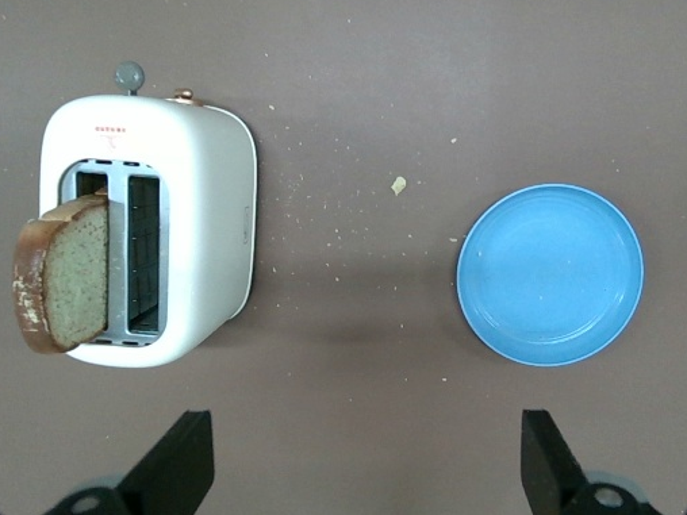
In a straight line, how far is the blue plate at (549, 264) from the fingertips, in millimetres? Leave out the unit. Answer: 442
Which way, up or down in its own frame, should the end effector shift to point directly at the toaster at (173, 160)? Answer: up
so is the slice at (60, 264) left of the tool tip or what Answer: yes
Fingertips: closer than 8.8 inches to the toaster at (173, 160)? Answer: no
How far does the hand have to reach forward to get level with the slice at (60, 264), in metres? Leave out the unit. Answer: 0.198
